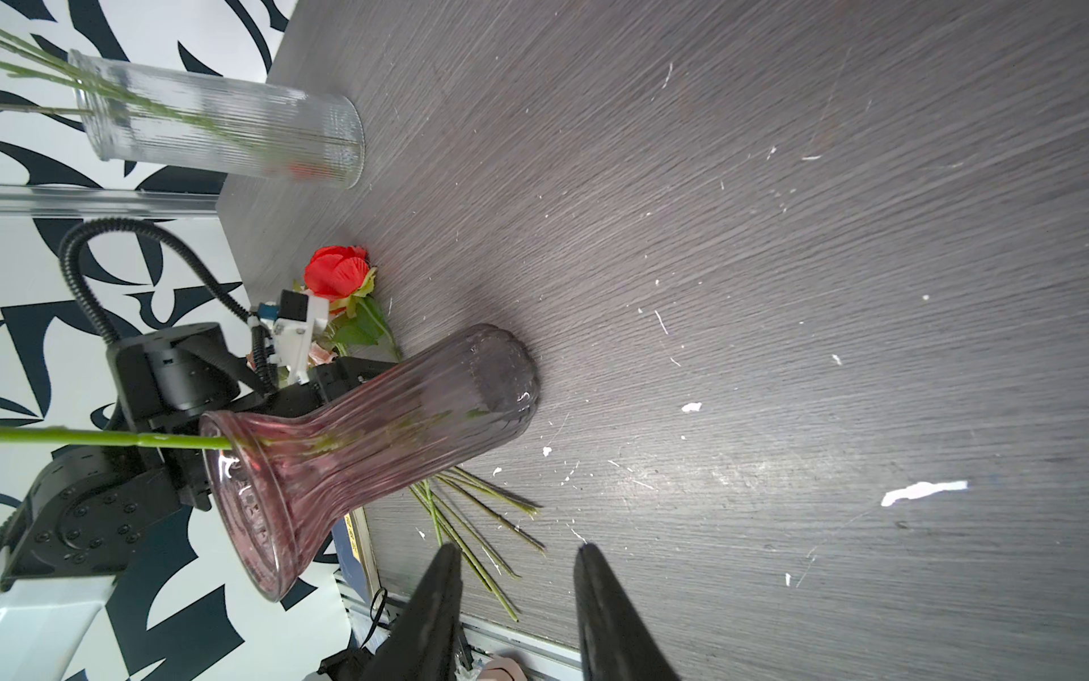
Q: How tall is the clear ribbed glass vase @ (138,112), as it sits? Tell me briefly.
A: Its top is 19.6 cm up.
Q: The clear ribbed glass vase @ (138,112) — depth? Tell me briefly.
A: That's 29.3 cm.
